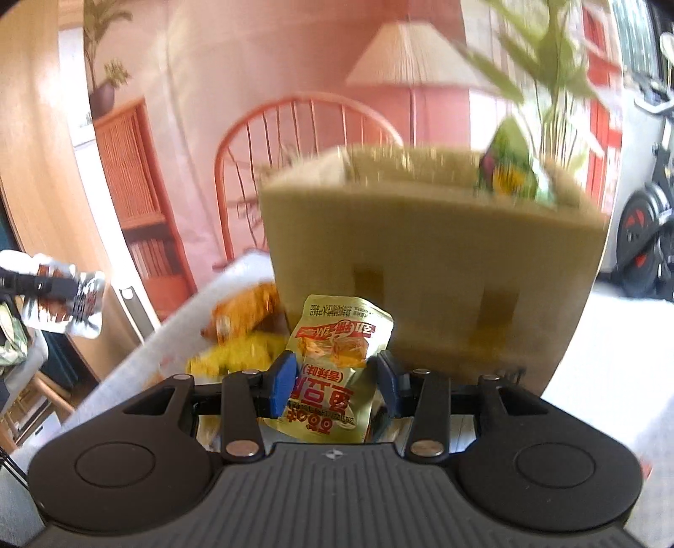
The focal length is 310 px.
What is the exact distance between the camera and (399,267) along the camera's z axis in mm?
251

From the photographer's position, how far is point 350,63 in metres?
0.460

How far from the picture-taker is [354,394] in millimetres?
133

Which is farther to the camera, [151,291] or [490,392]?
[151,291]

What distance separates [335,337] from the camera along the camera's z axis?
0.154 m

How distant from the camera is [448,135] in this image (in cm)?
50.9

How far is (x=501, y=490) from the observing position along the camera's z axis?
0.041m

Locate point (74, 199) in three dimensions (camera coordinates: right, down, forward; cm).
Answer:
(-91.8, -28.9, 80.8)

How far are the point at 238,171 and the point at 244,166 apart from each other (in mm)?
19

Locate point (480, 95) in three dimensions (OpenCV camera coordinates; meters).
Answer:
(0.264, -0.335, 0.456)

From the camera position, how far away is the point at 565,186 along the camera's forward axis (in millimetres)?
237

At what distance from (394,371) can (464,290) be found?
0.151 meters

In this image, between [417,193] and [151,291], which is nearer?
[417,193]

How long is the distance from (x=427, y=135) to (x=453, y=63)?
15.2 cm

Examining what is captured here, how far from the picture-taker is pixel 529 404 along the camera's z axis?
67 mm

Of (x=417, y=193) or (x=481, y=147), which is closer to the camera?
(x=417, y=193)

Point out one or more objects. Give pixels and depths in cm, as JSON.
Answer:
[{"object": "tall brown paper bag", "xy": [426, 261], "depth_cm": 23.7}, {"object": "green packet", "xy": [512, 169], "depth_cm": 23.4}, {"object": "red chair", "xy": [303, 139], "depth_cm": 55.0}, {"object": "bookshelf", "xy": [135, 177], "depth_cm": 61.4}]

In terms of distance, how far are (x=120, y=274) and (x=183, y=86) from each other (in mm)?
814
